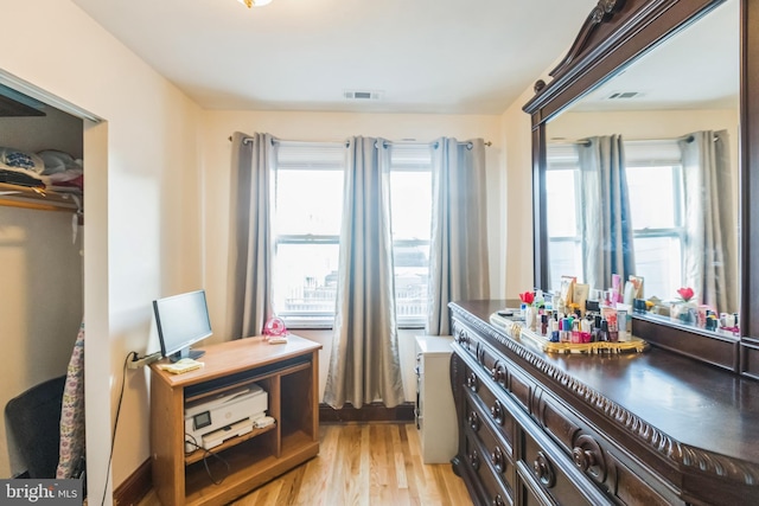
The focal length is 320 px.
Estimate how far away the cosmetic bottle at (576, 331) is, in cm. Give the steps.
Edge pixels: (573, 319), (575, 343)
True size ≈ 7.7 cm
Size in the image = sqrt((575 - 573)^2 + (343 - 319)^2) = 24 px
Depth = focal length * true size / size in the image = 320 * 7.7 / 24 = 102.7 cm
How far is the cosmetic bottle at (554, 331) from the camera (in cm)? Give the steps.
Edge pixels: (554, 318), (554, 342)
True size ≈ 8.0 cm
Size in the image = 342 - 318 = 24 px
Depth = focal length * true size / size in the image = 320 * 8.0 / 24 = 106.7 cm
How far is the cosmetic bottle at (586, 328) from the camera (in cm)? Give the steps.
Edge pixels: (585, 316), (586, 343)
True size ≈ 8.5 cm
Size in the image = sqrt((586 - 585)^2 + (343 - 316)^2) = 27 px
Depth = focal length * true size / size in the image = 320 * 8.5 / 27 = 100.7 cm
